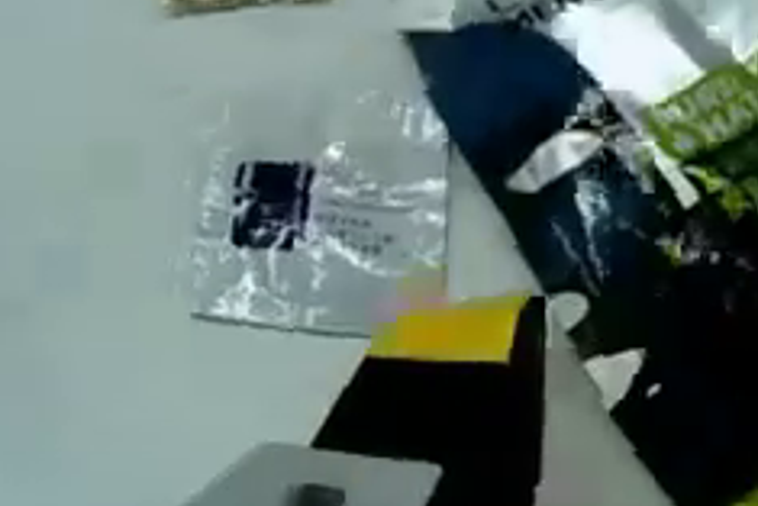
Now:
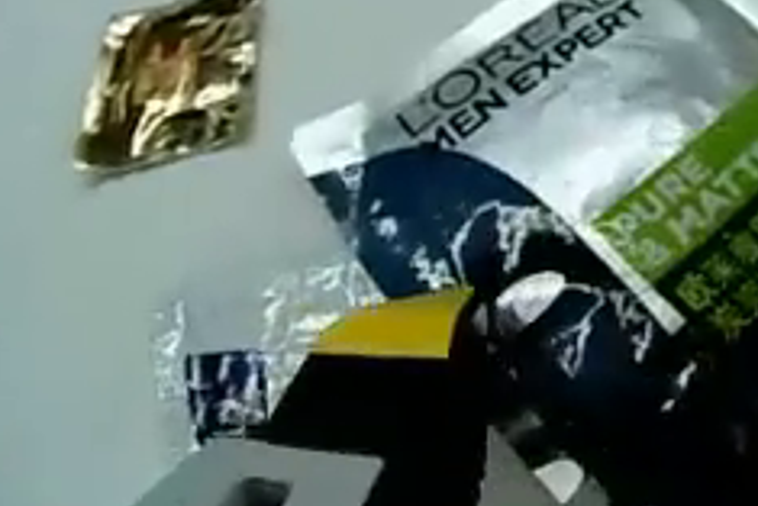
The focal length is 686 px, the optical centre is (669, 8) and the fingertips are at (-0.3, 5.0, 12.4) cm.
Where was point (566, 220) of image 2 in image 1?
[614, 103]
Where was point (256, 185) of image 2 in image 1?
[333, 36]
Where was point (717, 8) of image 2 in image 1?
out of view
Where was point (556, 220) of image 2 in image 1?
[606, 101]
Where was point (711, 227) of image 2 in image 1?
[732, 133]
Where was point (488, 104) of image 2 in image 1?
out of view
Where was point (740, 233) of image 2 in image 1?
[754, 142]
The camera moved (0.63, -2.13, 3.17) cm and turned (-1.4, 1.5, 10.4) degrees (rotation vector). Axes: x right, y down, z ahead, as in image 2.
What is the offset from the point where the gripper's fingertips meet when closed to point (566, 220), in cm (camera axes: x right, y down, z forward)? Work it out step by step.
In image 1: (614, 103)
Lens distortion: small
Corrected for the turn = (614, 103) rotated by (1.4, -1.5, -10.4) degrees = (613, 96)
Disparity in y = 96 − 220 = -124 px
Pixels from centre = 96 − 8 = 88 px
Depth = (focal length × move down − pixels from centre × move ahead) / disparity = (686 × (-2.13) − 88 × 3.17) / (-124) = (-1461.18 − 278.96) / (-124) = -1740.14 / (-124) = 14.0 cm
Right of the camera ≈ -2.2 cm
Down from the camera ≈ 4.5 cm
From the fingertips = (right, down, depth) − fingertips = (-2.2, 4.5, 14.0) − (-0.3, 5.0, 12.4) = (-1.9, -0.5, 1.6) cm
If I closed now, would that point be between the fingertips? no
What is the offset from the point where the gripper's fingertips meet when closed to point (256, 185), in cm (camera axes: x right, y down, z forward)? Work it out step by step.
In image 1: (333, 36)
Lens distortion: too large to triangulate
Depth ≈ 13.8 cm
Right of the camera ≈ -9.9 cm
Down from the camera ≈ 4.2 cm
From the fingertips = (right, down, depth) − fingertips = (-9.9, 4.2, 13.8) − (-0.3, 5.0, 12.4) = (-9.6, -0.8, 1.4) cm
If I closed now, would that point be between the fingertips? no
